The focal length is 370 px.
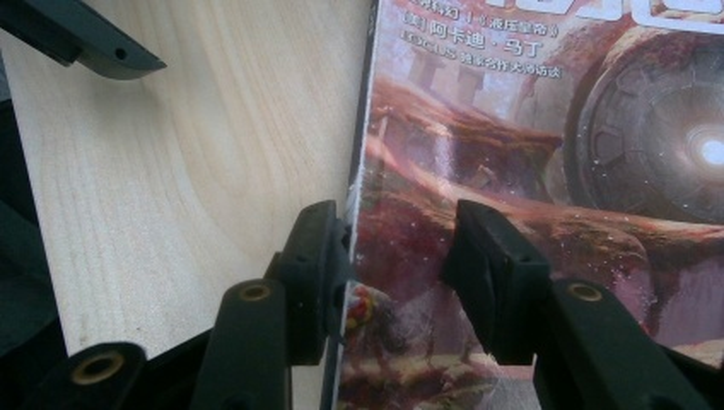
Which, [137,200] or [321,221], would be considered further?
[137,200]

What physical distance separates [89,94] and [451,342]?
0.482ft

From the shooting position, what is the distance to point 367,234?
9.3 centimetres

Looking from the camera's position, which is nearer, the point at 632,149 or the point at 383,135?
the point at 383,135

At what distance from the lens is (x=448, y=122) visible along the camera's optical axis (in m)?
0.123

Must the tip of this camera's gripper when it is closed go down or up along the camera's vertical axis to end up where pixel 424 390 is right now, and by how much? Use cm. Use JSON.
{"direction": "down", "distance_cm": 4.5}

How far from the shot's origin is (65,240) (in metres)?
0.118

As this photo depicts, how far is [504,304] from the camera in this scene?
2.73 inches

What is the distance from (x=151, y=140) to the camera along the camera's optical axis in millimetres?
127

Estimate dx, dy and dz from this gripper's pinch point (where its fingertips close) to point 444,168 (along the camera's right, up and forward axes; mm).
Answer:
(16, 18, 0)

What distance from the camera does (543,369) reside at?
0.220 feet

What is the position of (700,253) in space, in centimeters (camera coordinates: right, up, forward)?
(10.6, -1.5, 11.5)

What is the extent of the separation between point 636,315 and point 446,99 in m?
0.088

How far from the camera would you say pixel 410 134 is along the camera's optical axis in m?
0.112

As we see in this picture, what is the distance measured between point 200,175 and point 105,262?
0.040m

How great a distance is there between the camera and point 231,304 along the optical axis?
0.063m

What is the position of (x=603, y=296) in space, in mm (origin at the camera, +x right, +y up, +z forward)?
(43, -16, 65)

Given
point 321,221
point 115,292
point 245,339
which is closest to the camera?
point 245,339

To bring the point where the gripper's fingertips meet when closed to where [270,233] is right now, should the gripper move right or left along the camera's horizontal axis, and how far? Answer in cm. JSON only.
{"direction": "left", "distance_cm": 3.8}

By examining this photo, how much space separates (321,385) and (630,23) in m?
0.163

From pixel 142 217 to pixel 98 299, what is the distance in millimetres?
28

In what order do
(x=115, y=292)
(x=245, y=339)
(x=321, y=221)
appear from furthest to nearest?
1. (x=115, y=292)
2. (x=321, y=221)
3. (x=245, y=339)

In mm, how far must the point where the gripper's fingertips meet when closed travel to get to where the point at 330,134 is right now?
40

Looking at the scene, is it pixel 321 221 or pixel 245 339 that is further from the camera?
pixel 321 221

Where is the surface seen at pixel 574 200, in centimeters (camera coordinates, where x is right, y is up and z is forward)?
(6.8, 0.1, 11.8)

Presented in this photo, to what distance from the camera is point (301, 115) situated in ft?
0.428

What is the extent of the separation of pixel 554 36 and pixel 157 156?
146 mm
